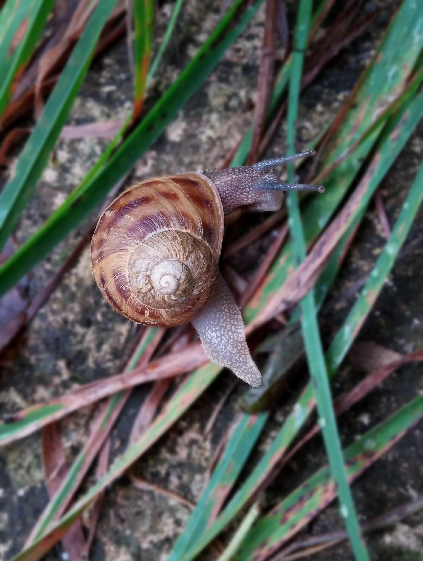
> Depth to the spot at (x=394, y=284), please. Measure in meters. Just the number.
0.184
> In terms of depth, which comes first from the camera: the spot at (x=228, y=354) or the spot at (x=161, y=366)?
spot at (x=228, y=354)
> distance from camera to the snail shell at (x=184, y=253) (meters)? Just the number.
0.125
> From where this photo was taken, how far away is the spot at (x=137, y=279) (meters)? Just the number.
0.124
> distance the snail shell at (x=184, y=253) and the spot at (x=161, y=366)
Measure in meters. Just the number.
0.060
